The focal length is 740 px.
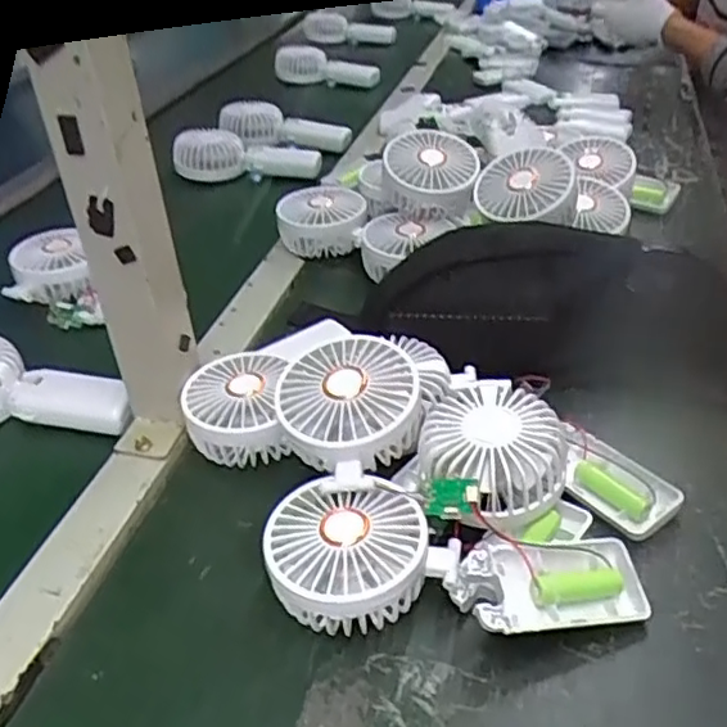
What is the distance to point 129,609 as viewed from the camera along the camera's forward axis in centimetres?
42.6

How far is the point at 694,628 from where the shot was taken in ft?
1.266

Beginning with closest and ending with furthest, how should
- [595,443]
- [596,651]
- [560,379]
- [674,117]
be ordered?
[596,651]
[595,443]
[560,379]
[674,117]

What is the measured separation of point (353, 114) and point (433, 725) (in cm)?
103.6

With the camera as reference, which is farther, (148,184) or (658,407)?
(658,407)

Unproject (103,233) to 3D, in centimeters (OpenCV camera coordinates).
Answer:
(-15.6, -7.8, 44.7)

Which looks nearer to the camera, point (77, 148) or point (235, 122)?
point (77, 148)

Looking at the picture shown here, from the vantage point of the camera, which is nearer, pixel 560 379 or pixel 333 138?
pixel 560 379

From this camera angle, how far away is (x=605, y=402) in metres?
0.535

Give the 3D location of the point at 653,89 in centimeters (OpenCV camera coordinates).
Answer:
(43.1, -40.8, 110.7)

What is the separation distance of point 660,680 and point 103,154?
0.402m

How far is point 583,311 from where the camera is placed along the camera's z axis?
1.781 ft

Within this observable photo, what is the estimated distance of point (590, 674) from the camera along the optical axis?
370 millimetres

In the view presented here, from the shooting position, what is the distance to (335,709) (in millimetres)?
366

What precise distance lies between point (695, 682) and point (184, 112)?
1.203 m

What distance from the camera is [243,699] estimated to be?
0.373m

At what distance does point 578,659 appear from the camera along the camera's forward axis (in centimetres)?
37.5

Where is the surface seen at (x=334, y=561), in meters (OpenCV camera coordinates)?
(-0.015, 0.105, 0.393)

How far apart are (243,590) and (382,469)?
10.6 cm

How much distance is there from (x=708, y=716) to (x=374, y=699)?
159mm

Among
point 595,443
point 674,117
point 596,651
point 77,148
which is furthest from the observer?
point 674,117

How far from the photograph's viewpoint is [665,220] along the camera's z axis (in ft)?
2.476

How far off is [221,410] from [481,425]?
0.173 metres
